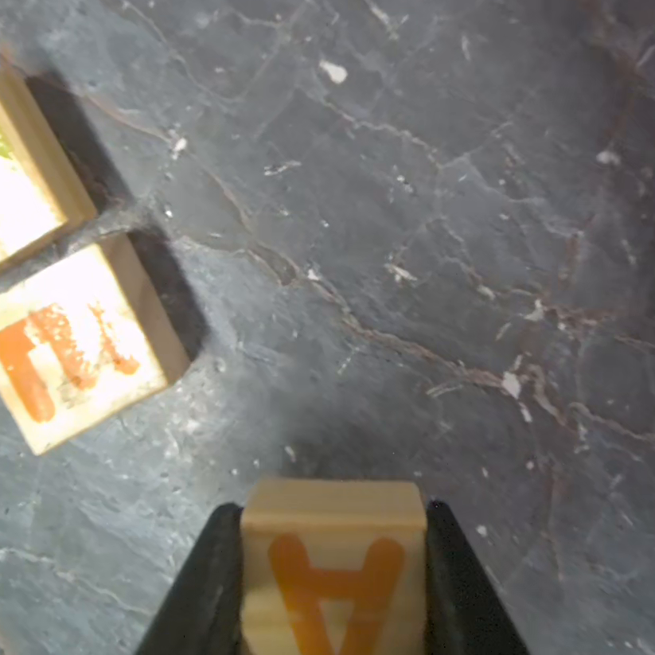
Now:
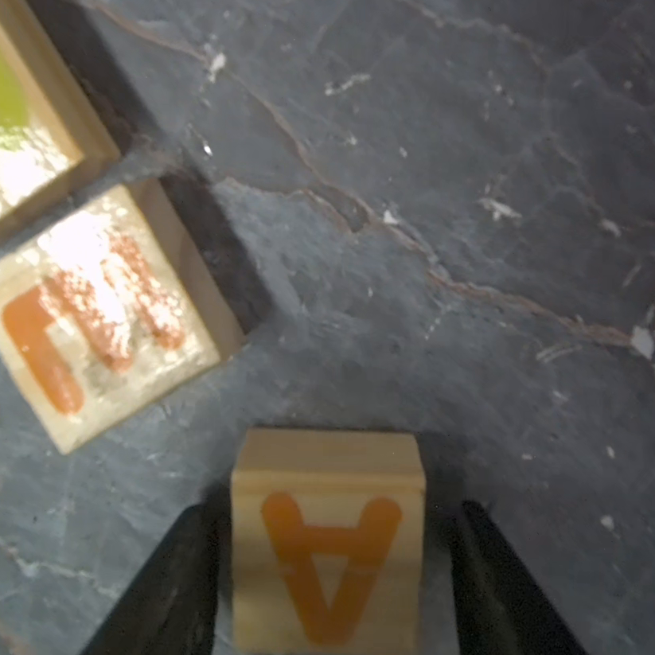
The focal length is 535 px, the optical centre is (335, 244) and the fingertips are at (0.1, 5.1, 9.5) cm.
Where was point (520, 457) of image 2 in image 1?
[412, 473]
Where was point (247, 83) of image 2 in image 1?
[203, 162]
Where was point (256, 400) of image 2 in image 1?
[199, 417]
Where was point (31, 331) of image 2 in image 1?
[16, 354]
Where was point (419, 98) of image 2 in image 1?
[339, 182]
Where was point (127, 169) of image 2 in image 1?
[102, 224]
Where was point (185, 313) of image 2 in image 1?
[141, 346]
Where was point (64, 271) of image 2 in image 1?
[46, 308]
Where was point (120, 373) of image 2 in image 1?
[86, 391]
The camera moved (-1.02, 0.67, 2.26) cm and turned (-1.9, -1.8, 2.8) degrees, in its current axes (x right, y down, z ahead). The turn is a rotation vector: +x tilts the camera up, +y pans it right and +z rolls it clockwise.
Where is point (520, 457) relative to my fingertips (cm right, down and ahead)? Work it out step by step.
Match in image 1: (412, 473)
Lens distortion: small
With the camera's turn undone = (412, 473) rotated by (1.9, 1.8, -2.8) degrees = (439, 449)
Disparity in x = 439 − 520 = -81 px
Pixels from centre = 439 − 335 = 104 px
Depth = (focal length × move right − pixels from centre × move ahead) / disparity = (535 × (-1.02) − 104 × 2.26) / (-81) = (-545.7 − 235.04) / (-81) = -780.74 / (-81) = 9.6 cm
Right of the camera ≈ 3.3 cm
Down from the camera ≈ 3.6 cm
Offset = (right, down, depth) − fingertips = (3.3, 3.6, 9.6) − (0.1, 5.1, 9.5) = (3.2, -1.5, 0.1) cm
If I closed now, would that point be between the fingertips? maybe
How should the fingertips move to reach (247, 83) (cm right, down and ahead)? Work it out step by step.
Match in image 1: (203, 162)
Lens distortion: small
With the camera's turn undone = (203, 162) rotated by (1.9, 1.8, -2.8) degrees = (216, 151)
Disparity in y = 151 − 83 = 68 px
Pixels from centre = 151 − 244 = -93 px
Depth = (focal length × move down − pixels from centre × move ahead) / disparity = (535 × 0.67 − (-93) × 2.26) / 68 = (358.45 − (-210.18)) / 68 = 568.63 / 68 = 8.4 cm
Right of the camera ≈ -1.4 cm
Down from the camera ≈ -2.3 cm
Offset = (right, down, depth) − fingertips = (-1.4, -2.3, 8.4) − (0.1, 5.1, 9.5) = (-1.5, -7.4, -1.1) cm
If I closed now, would that point be between the fingertips? no
